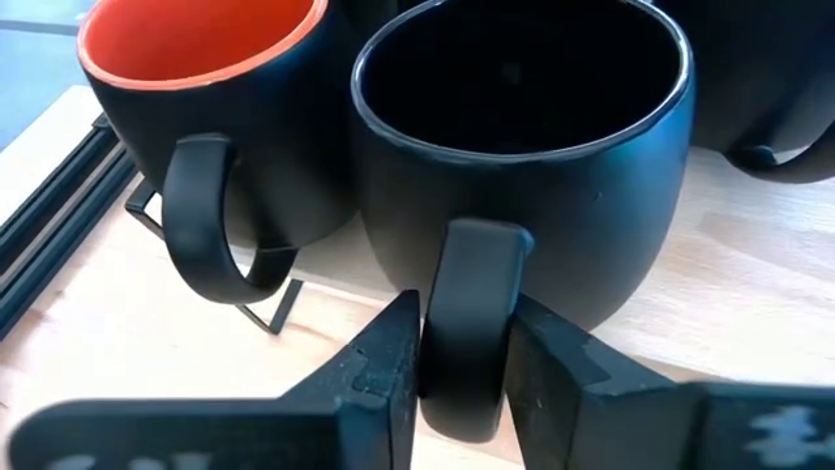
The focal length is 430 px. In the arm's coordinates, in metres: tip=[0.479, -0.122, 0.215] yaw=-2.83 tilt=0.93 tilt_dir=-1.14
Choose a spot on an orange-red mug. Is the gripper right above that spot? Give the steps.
Orange-red mug: pixel (209, 118)
Where the gripper would land: (460, 308)
Gap right in the picture ≈ -0.067 m
Gap up in the picture ≈ 0.052 m
Picture right, in the arm's axes = (cos(yaw), sin(yaw)) = (cos(-2.83), sin(-2.83)) = (-0.952, -0.307)
Picture up, in the arm's axes = (-sin(yaw), cos(yaw)) = (0.307, -0.952)
Move = gap right · picture right + gap up · picture up = -0.067 · (-0.952, -0.307) + 0.052 · (0.307, -0.952) = (0.080, -0.029) m
Goal = tip + move = (0.479, -0.122) + (0.080, -0.029) = (0.559, -0.151) m
Length of the move = √(0.080² + (-0.029)²) = 0.085 m
Lined up (within 0.02 m)? 0.085 ≥ 0.02, so no
